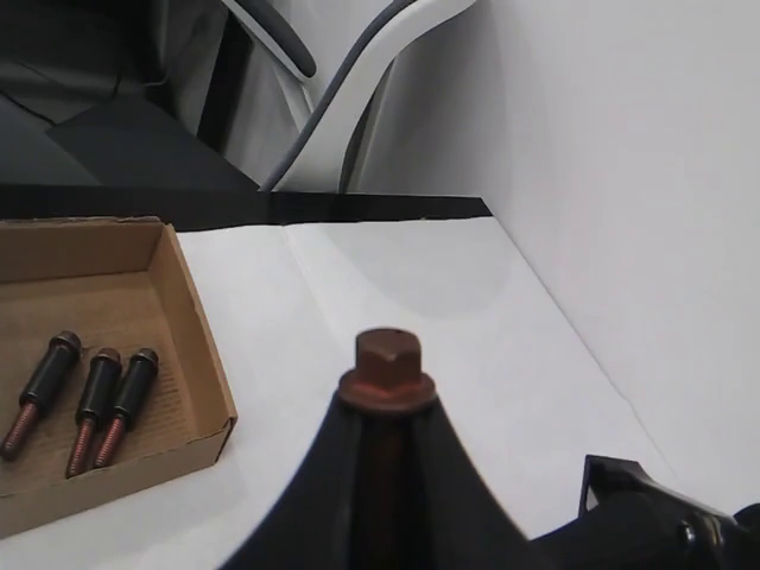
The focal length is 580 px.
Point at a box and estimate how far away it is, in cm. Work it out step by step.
Pixel: (196, 321)
Opposite edges: (118, 220), (118, 498)
Size in the image = 498 - 220 = 278 px
Actual size ≈ 16.9 cm
Depth = focal length · actual size / size in the image = 580 · 16.9 / 278 = 35.3 cm
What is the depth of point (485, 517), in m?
0.075
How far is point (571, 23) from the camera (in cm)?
56.4
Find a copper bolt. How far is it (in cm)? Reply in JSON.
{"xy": [386, 366], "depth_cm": 10.1}
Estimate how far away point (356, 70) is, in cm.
47.9
